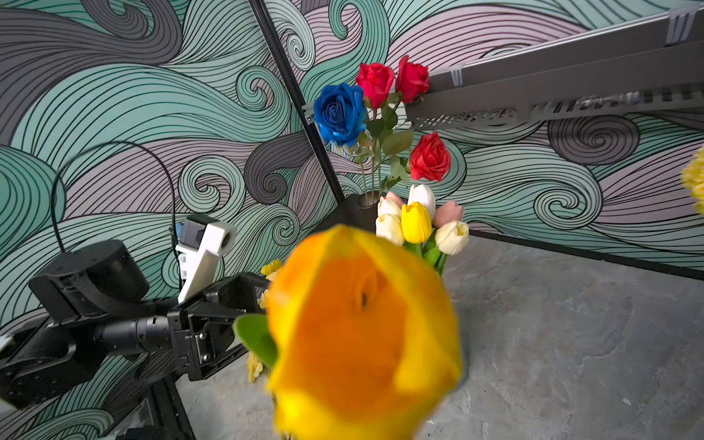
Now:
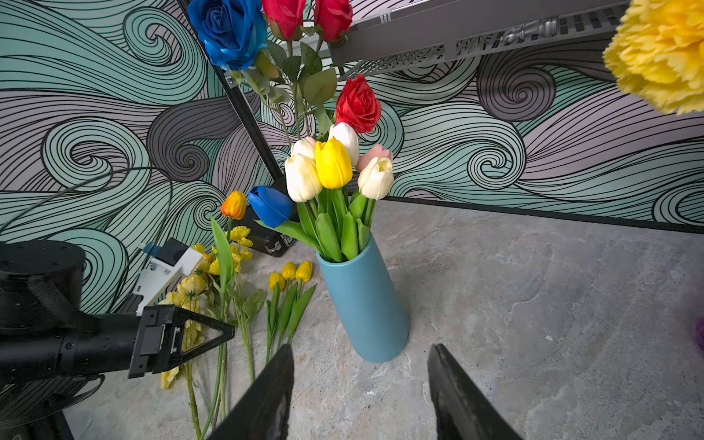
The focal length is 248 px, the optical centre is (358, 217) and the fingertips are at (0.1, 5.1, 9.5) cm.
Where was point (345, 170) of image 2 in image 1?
[426, 229]
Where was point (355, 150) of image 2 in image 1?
[432, 207]
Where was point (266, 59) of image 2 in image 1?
[364, 135]
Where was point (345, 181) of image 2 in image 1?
[426, 238]
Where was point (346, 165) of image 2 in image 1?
[428, 226]
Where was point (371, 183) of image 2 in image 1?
[449, 242]
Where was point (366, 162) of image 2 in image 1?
[443, 220]
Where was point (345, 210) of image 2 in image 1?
[422, 259]
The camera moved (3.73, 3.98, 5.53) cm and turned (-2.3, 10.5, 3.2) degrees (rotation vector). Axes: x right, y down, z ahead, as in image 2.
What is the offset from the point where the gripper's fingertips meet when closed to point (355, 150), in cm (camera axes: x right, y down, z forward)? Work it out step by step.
Same point in image 1: (432, 207)
Lens distortion: small, but non-square pixels can throw off triangulation
Depth ≈ 26.2 cm
Right of the camera ≈ -0.3 cm
Down from the camera ≈ -6.6 cm
Offset = (right, down, depth) - fingertips = (-0.3, -6.6, 26.2) - (0.1, 5.1, 9.5) = (-0.4, -11.7, 16.7) cm
Between the fingers? no
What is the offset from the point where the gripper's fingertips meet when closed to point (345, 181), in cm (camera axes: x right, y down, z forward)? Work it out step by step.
Same point in image 1: (426, 238)
Lens distortion: small, but non-square pixels can throw off triangulation
Depth ≈ 23.7 cm
Right of the camera ≈ -1.2 cm
Down from the camera ≈ -3.2 cm
Offset = (right, down, depth) - fingertips = (-1.2, -3.2, 23.7) - (0.1, 5.1, 9.5) = (-1.3, -8.3, 14.2) cm
Between the fingers? no
